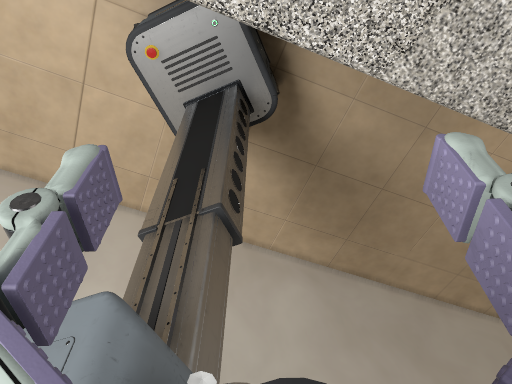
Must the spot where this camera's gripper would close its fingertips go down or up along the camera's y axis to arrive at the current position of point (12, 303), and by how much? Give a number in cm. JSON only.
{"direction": "down", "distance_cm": 3.3}

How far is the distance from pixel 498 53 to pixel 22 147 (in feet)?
6.08

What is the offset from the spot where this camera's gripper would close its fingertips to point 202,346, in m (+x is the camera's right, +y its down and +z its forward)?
(-0.085, 0.239, 0.472)

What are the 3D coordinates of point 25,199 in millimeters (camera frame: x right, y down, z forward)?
(-61, 2, 109)

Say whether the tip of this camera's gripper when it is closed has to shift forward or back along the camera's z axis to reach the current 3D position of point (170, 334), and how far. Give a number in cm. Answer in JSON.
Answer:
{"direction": "forward", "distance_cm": 47.9}

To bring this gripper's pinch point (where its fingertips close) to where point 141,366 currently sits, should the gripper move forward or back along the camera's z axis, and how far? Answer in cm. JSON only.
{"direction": "forward", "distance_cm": 24.8}

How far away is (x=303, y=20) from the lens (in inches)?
32.09

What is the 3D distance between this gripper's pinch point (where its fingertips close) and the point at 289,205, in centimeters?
188.7

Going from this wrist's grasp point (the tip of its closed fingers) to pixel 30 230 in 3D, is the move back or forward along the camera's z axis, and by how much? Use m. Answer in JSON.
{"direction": "back", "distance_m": 0.040}

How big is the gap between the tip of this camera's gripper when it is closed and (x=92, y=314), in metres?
0.35

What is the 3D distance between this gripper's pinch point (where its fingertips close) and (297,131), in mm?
1670

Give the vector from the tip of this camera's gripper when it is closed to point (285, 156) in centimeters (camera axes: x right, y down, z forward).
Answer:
(12.9, -15.2, 171.6)

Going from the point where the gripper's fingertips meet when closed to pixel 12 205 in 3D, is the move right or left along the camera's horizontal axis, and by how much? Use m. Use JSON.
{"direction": "left", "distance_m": 0.068}

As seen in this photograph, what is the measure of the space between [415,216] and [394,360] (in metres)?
0.69

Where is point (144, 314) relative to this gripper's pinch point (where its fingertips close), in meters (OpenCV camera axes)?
(-0.191, 0.214, 0.546)

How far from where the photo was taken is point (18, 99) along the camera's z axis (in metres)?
1.72

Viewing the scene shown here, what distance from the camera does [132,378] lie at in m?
0.37

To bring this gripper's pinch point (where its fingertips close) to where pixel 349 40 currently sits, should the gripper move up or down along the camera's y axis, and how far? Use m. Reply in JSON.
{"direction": "up", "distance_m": 0.300}

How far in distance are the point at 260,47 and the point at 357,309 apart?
1.38m

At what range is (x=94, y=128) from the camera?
178.8 centimetres
